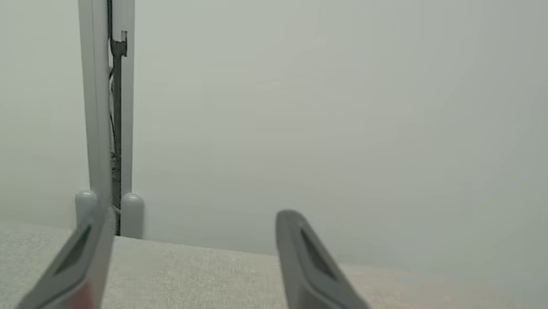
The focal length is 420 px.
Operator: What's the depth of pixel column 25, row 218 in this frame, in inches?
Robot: Depth: 25.5 in.
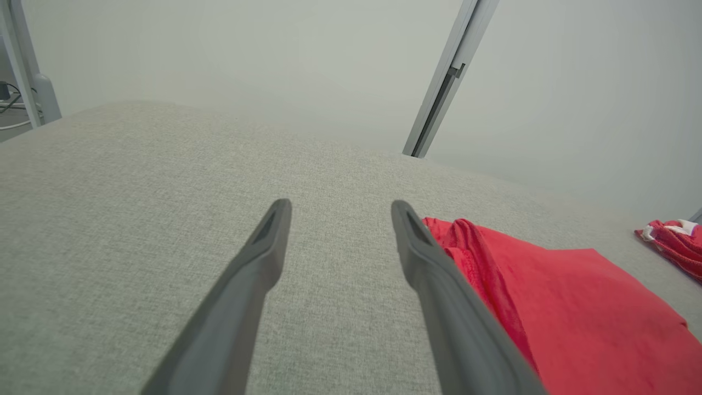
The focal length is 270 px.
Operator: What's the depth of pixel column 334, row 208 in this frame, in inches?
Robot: Depth: 10.7 in.
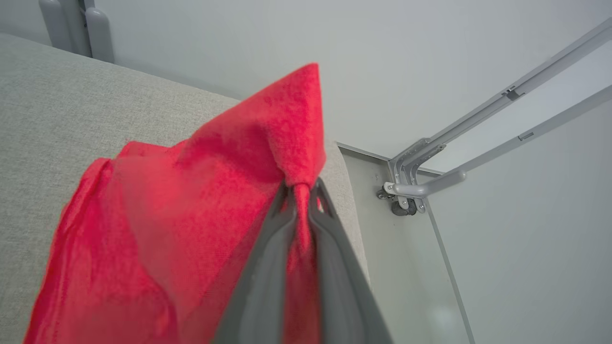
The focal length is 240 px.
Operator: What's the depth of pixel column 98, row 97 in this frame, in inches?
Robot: Depth: 9.3 in.
